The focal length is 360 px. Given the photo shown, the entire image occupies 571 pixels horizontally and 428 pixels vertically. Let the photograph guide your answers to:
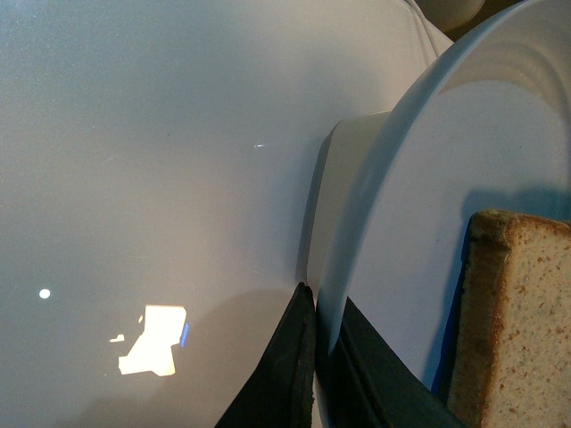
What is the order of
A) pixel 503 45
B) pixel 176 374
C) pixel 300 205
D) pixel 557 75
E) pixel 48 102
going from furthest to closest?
1. pixel 300 205
2. pixel 176 374
3. pixel 48 102
4. pixel 557 75
5. pixel 503 45

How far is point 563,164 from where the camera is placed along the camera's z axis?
165 millimetres

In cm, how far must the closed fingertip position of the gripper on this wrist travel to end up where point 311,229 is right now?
36.5

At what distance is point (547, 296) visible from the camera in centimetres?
13.3

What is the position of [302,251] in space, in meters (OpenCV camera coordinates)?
(0.022, 0.042, 0.459)

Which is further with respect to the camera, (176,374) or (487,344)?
(176,374)

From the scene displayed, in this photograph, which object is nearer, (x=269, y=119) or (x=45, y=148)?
(x=45, y=148)

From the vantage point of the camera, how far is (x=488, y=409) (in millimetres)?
126

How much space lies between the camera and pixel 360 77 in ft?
1.66

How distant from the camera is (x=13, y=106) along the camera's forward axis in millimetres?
287

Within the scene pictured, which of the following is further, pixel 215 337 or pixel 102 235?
pixel 215 337

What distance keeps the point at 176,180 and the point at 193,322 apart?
0.15 metres

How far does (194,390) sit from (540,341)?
0.35 metres

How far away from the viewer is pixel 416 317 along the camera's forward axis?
0.416 ft

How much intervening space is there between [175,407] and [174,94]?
32.8 centimetres

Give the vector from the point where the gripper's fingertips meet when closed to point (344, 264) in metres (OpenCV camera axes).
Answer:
(0.005, -0.011, -0.021)

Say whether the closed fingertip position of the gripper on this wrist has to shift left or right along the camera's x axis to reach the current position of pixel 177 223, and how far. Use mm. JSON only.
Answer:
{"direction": "left", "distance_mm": 121}

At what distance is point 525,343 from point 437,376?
0.03 meters

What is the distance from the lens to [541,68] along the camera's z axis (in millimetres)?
135

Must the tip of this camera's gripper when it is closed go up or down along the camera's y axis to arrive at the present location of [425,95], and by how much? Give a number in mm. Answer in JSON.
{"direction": "up", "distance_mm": 50}

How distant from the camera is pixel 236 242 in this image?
1.341ft

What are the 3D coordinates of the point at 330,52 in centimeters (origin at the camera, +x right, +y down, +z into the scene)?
(6.1, -22.3, 47.4)

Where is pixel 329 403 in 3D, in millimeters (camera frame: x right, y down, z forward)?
(11, 44, 84)

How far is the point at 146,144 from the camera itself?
350mm

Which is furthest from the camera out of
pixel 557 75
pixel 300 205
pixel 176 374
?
pixel 300 205

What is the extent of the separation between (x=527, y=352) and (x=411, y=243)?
63 mm

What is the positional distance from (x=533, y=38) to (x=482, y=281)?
86 millimetres
